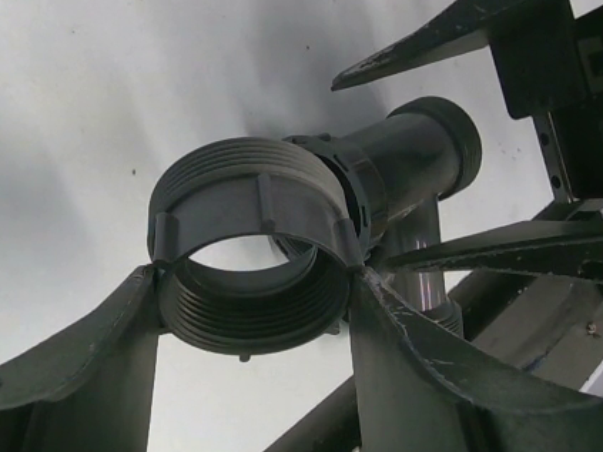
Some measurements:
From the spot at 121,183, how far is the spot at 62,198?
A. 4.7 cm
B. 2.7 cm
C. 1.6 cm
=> B
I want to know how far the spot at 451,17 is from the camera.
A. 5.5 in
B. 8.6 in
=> B
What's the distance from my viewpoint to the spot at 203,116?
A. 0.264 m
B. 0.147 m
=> A
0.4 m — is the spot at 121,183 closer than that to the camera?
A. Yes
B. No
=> A
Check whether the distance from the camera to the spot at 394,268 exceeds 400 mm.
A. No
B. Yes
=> A
